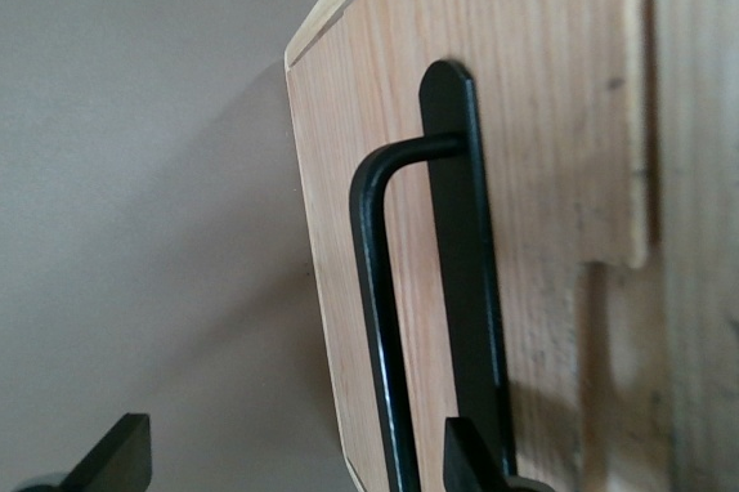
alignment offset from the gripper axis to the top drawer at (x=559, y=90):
63 millimetres right / 93 millimetres up
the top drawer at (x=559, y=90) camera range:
112 millimetres
